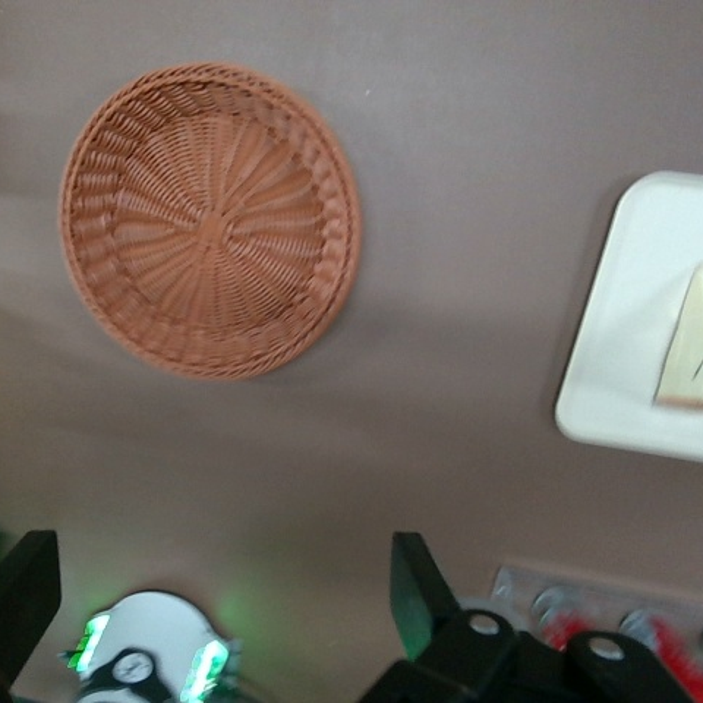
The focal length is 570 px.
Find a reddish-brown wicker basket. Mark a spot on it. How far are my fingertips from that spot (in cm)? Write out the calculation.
Where the fingertips would meet: pixel (229, 541), depth ~ 16.3 cm
Reddish-brown wicker basket: pixel (211, 218), depth ~ 57.3 cm
Ahead = object depth - fingertip depth = 57.3 - 16.3 = 41.0 cm
Right of the fingertips ~ -4.9 cm
Down from the fingertips ~ -19.4 cm
Straight-line distance = sqrt(ahead**2 + right**2 + down**2) = sqrt(41.0**2 + (-4.9)**2 + (-19.4)**2) = 45.6 cm
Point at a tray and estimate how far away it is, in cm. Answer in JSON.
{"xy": [634, 315], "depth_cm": 55.2}
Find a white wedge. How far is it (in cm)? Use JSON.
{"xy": [700, 341], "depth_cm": 54.9}
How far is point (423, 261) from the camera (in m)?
0.569
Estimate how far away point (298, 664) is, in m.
0.752
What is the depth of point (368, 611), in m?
0.710
